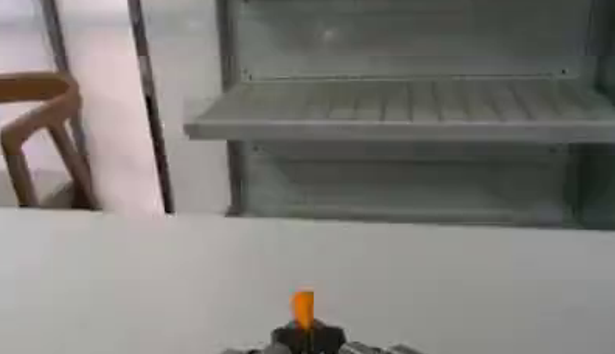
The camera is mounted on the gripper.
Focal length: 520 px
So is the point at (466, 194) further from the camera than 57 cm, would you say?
Yes.
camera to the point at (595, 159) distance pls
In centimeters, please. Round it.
The camera is 123 cm from the point at (595, 159).
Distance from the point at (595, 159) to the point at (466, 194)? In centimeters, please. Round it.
Straight line: 32 cm.
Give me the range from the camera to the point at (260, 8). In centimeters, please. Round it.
It's about 136 cm away.
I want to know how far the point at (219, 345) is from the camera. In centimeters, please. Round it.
Maybe 34 cm.
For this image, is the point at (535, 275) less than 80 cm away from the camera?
Yes.
